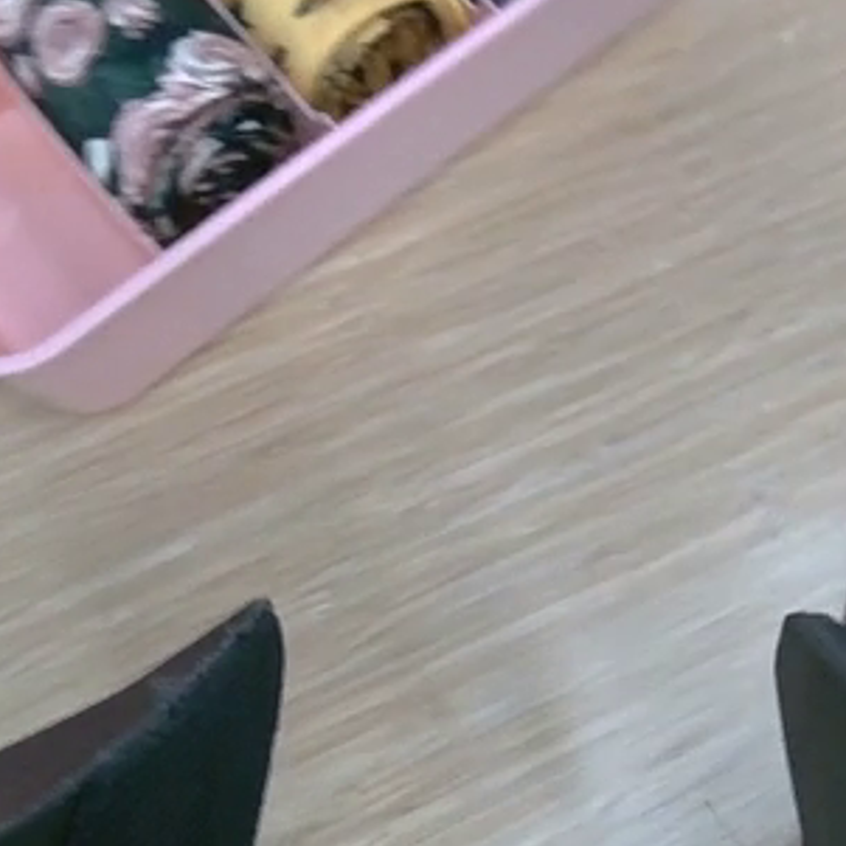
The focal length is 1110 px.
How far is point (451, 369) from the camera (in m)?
0.38
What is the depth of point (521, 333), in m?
0.38
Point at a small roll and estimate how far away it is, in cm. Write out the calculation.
Position in the image: (125, 57)
Opposite edges: (55, 123), (205, 1)
Size in the image = sqrt((205 - 55)**2 + (123 - 1)**2) = 193 px
Actual size ~ 5.4 cm
Distance from the camera = focal length * actual size / size in the image = 1110 * 5.4 / 193 = 31.1 cm
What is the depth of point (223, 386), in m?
0.37
